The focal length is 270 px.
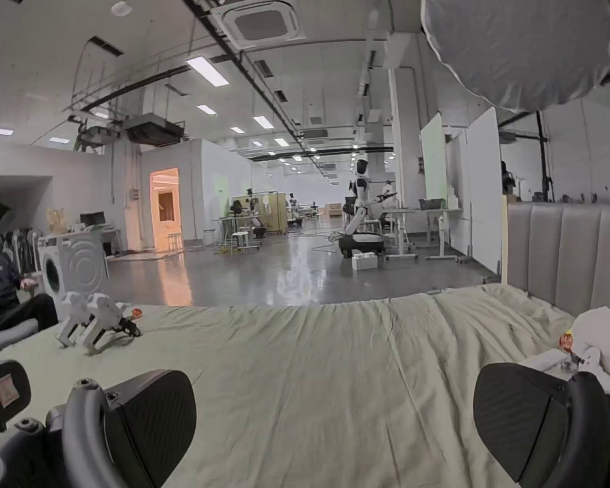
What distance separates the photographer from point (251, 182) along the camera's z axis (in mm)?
7613

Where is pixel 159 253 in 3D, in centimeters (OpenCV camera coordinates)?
(-364.5, 24.3, 615.4)

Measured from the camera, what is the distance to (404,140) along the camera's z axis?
5387 mm

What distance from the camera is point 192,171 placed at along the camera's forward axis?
6.803 metres

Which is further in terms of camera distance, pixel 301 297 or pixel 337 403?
pixel 301 297

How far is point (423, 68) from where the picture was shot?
5050 mm

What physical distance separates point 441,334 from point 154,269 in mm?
5275

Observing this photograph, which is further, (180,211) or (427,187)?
(180,211)

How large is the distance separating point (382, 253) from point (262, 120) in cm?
537.7

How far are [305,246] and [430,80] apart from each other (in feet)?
15.964

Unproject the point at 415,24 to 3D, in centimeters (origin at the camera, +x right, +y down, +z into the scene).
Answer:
(222.8, -478.3, 421.2)

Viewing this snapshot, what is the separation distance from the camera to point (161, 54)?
420.9 centimetres

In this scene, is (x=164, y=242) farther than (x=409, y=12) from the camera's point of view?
Yes

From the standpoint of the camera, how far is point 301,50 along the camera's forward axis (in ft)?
18.176

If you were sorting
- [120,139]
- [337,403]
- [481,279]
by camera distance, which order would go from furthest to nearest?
1. [120,139]
2. [481,279]
3. [337,403]

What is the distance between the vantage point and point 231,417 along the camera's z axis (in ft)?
1.464

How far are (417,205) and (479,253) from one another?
106.63 inches

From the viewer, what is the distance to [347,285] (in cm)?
295.3

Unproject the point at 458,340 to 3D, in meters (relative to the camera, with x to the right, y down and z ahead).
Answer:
(0.399, 0.261, 0.604)

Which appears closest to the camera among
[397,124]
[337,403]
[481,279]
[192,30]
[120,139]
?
[337,403]

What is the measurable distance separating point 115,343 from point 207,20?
13.212ft

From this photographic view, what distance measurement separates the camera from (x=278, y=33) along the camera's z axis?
288.4 centimetres

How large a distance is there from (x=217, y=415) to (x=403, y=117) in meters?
6.286
